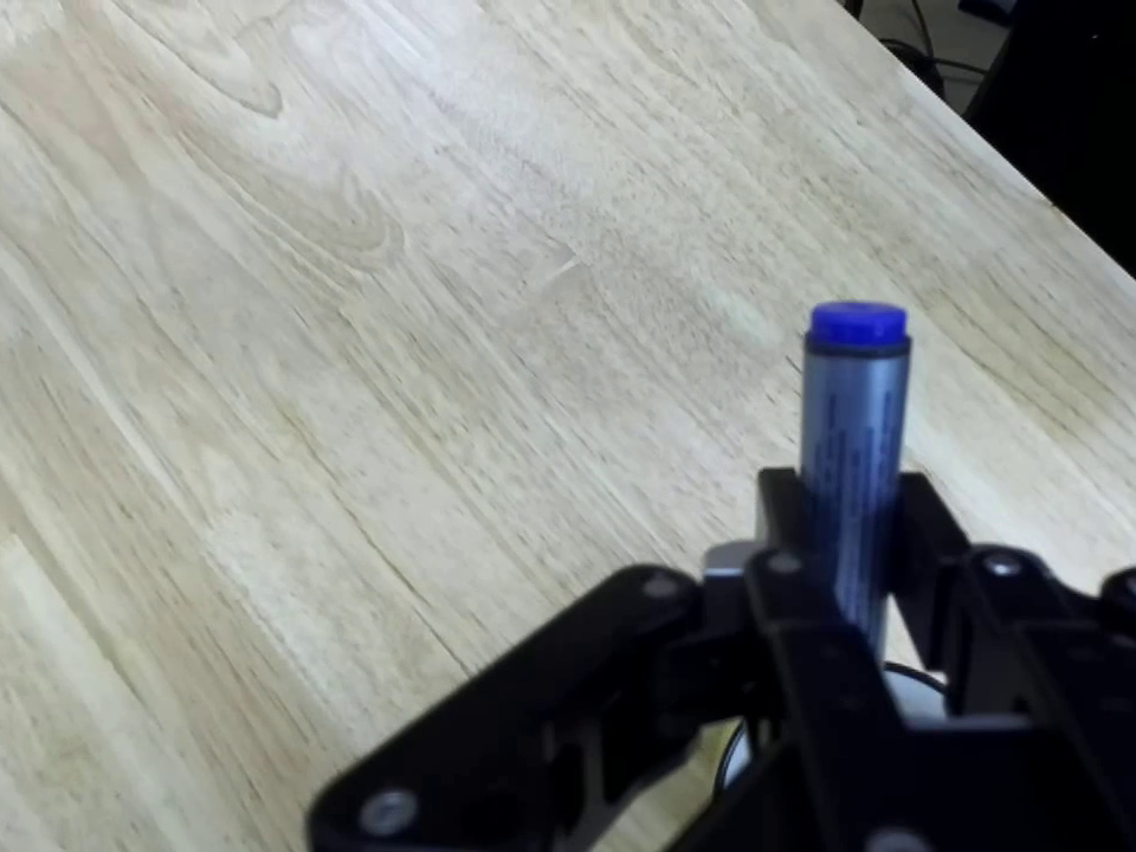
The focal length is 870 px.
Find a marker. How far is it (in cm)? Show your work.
Location: (856, 408)
Edge pixels: (801, 476), (897, 485)
Size in pixels = √((897 - 801)² + (485 - 476)²) = 96 px
True size ≈ 1.7 cm
Depth = focal length · true size / size in pixels = 870 · 1.7 / 96 = 15.4 cm
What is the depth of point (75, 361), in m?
0.377
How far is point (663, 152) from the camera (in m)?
0.415
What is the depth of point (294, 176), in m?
0.403
